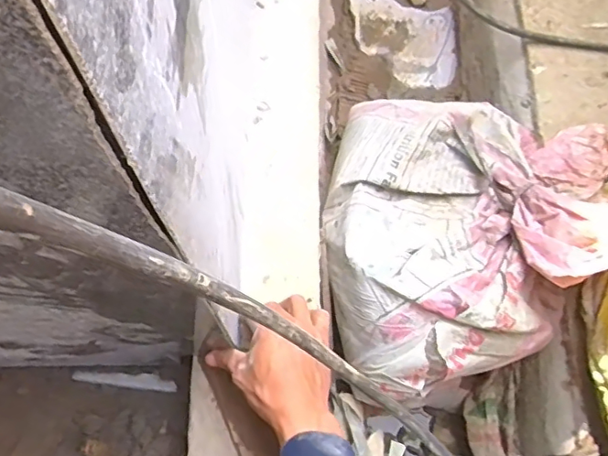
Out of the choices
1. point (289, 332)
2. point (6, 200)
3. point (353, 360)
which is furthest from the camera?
point (353, 360)

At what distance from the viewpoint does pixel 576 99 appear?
74.8cm

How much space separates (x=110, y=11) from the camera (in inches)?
6.26

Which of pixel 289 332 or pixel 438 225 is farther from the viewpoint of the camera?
pixel 438 225

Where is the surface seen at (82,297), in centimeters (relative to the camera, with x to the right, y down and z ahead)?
(-14.1, 4.4, 35.7)

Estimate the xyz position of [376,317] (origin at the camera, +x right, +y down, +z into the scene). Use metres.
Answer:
(0.081, 0.099, 0.622)

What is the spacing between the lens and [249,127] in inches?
26.81

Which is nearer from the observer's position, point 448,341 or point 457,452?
point 448,341

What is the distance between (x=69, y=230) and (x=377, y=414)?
0.674 meters

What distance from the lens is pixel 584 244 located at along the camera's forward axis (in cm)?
59.1

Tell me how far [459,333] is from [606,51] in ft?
1.534

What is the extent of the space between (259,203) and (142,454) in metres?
0.305

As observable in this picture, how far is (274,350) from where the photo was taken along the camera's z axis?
1.639 feet

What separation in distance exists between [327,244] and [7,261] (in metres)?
0.456

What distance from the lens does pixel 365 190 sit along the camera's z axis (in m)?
0.704

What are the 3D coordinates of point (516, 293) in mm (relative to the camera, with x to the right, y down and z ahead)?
(239, 73, 627)

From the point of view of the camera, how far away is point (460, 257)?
65.6 cm

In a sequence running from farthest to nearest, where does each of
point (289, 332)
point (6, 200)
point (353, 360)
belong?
point (353, 360) → point (289, 332) → point (6, 200)

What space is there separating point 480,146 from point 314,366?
37.2 cm

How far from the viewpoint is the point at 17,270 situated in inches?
11.92

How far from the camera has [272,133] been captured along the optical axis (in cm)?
68.5

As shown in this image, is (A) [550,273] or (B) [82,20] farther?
(A) [550,273]

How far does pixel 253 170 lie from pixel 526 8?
47.0 centimetres
